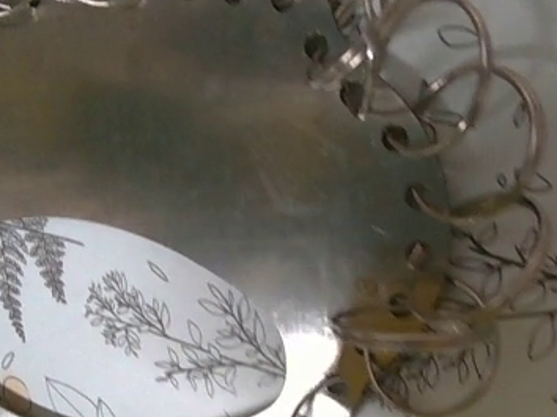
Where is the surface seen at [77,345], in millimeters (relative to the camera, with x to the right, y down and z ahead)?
(-47, 32, 141)

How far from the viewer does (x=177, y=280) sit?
12.4 cm

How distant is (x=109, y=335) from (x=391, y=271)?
6.9 cm

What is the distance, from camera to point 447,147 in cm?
9.4

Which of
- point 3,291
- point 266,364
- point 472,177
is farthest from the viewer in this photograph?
point 3,291

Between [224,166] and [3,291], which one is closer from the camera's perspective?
[224,166]

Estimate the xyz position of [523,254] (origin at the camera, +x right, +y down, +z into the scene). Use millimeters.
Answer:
(36, 7, 91)

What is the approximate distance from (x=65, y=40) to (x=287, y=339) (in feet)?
0.246

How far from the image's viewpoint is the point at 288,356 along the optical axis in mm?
112

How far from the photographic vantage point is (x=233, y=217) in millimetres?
113

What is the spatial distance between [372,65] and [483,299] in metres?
0.041

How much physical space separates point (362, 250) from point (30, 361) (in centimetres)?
9.5

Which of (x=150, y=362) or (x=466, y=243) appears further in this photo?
(x=150, y=362)

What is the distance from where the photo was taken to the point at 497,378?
95 millimetres

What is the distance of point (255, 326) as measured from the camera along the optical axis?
0.116 metres

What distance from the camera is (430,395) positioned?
101mm

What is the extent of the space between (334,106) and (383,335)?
0.038 meters

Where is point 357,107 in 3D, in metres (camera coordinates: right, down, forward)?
(0.013, -0.016, 0.099)

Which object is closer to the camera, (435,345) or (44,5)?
(435,345)

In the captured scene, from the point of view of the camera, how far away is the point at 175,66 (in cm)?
11.4

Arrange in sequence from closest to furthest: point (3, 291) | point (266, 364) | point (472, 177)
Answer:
point (472, 177)
point (266, 364)
point (3, 291)

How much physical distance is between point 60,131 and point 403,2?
76mm

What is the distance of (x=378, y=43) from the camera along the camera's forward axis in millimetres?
97
